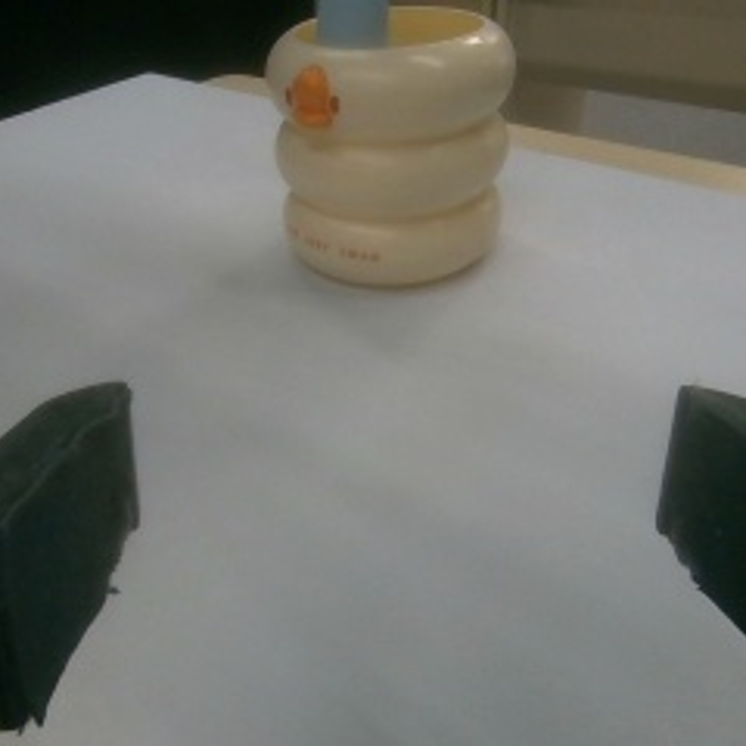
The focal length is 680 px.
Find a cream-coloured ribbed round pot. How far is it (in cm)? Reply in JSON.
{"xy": [393, 138], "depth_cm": 26.4}
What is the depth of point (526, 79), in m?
1.695
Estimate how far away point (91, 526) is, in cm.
7.9
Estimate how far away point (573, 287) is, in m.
0.301
